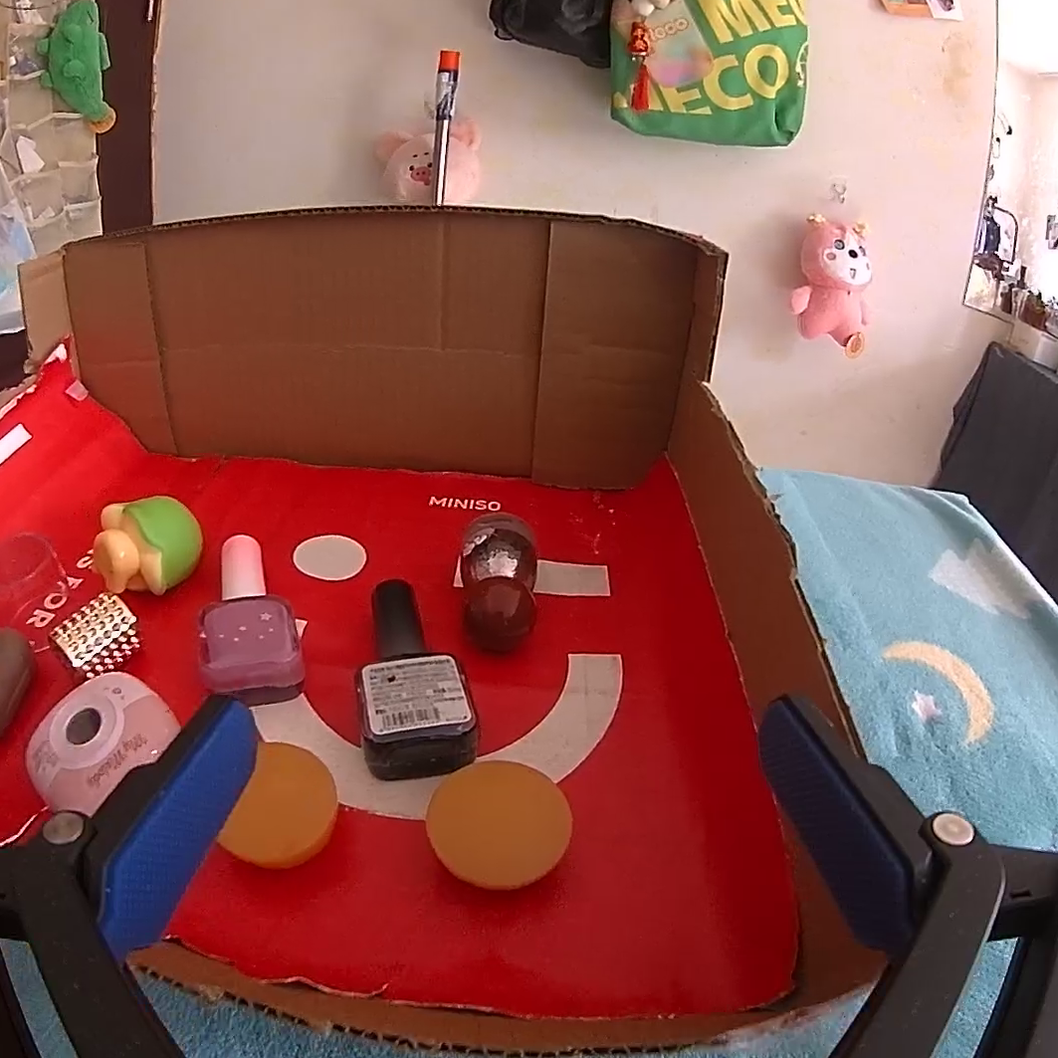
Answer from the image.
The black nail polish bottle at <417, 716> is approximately 0.032m in width.
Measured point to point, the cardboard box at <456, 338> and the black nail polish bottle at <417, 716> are 0.183m apart.
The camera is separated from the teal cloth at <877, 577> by 0.278m.
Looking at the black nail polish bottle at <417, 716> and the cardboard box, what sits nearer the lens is the black nail polish bottle.
